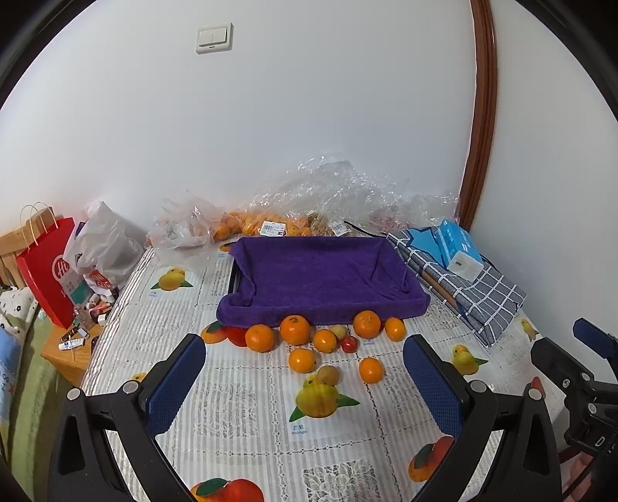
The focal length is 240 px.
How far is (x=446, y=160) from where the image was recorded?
1.972ft

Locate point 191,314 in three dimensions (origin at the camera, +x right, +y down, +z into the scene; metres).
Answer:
(-0.187, 0.076, 0.355)

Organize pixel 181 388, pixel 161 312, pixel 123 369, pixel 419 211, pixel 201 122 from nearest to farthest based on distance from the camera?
pixel 181 388 → pixel 123 369 → pixel 161 312 → pixel 201 122 → pixel 419 211

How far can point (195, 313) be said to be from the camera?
1.173 ft

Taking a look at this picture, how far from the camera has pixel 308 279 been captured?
43.9 cm

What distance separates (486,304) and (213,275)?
1.823 ft

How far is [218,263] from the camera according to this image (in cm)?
46.9

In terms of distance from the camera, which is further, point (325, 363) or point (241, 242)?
point (241, 242)

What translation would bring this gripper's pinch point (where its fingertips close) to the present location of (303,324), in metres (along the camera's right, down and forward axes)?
(-0.002, 0.043, 0.187)

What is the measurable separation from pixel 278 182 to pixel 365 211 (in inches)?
9.57

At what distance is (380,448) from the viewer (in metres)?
0.204

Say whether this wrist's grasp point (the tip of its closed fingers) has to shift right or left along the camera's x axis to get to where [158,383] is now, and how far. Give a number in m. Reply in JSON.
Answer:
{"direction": "left", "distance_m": 0.051}

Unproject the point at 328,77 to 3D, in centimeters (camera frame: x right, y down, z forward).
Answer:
(5.9, -47.1, 44.2)

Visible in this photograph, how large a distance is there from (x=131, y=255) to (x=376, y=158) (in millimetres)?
729

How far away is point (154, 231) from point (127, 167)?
320 mm

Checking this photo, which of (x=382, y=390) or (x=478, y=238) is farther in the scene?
(x=478, y=238)

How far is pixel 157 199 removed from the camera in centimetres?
55.4

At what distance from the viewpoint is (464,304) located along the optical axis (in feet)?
1.171

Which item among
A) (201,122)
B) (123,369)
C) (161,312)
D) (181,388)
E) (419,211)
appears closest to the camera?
(181,388)

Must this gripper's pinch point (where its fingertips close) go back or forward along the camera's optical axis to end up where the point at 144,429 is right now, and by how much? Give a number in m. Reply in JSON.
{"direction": "back", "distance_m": 0.086}

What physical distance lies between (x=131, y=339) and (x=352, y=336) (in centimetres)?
34.7

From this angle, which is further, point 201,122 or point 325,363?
point 201,122

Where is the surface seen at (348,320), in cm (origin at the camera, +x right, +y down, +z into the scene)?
(6.6, 8.0, 35.4)

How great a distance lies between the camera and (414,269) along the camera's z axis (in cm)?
46.3

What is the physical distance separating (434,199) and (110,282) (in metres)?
0.990

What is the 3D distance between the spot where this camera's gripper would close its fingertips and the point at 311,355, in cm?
17.5

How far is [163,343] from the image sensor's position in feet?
0.990
